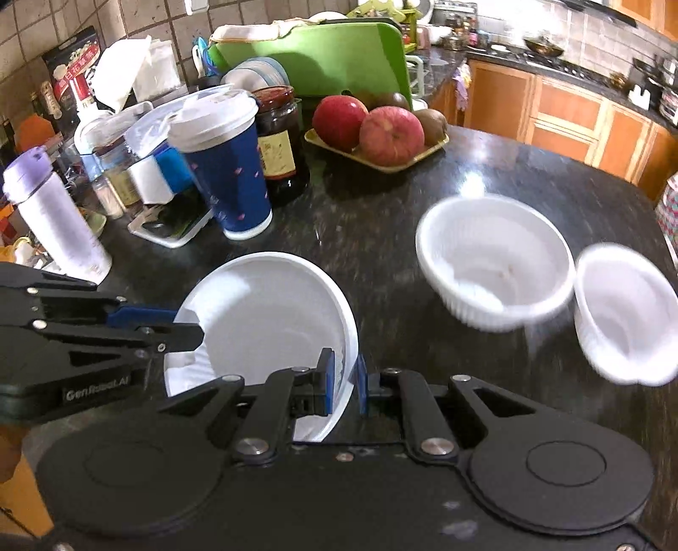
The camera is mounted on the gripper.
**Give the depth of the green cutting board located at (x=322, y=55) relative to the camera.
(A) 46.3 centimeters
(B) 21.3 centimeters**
A

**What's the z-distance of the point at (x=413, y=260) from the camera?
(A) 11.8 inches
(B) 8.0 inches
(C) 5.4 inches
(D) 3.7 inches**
A

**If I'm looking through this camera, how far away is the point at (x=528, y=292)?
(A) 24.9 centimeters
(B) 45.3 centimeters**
A

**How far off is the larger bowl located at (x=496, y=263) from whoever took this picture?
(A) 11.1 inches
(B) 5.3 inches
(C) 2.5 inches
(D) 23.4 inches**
A

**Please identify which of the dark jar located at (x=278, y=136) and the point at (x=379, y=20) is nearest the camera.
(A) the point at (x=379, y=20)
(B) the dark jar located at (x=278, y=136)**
B

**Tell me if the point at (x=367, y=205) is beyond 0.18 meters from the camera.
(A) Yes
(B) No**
A

